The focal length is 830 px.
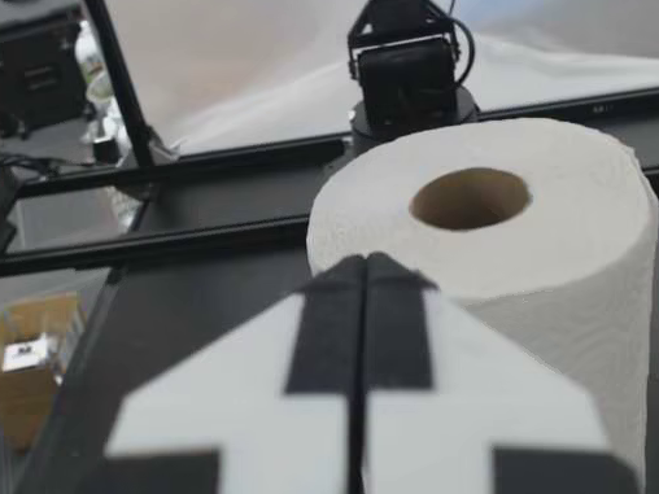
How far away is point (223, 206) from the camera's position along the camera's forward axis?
94.1 cm

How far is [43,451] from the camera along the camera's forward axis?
63.4 cm

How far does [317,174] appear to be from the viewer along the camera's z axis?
0.97 m

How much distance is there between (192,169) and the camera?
1.03 metres

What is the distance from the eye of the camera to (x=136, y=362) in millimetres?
712

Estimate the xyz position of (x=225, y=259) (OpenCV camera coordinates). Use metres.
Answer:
(-0.105, 0.013, 0.834)

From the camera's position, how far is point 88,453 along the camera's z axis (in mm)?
625

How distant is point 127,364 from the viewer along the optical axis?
2.332ft

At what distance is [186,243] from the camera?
2.842ft

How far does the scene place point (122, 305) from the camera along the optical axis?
31.27 inches

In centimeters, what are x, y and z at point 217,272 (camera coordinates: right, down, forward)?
(-11.0, 2.6, 81.4)

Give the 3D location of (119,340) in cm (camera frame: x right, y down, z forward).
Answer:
(-18.8, 8.4, 74.4)
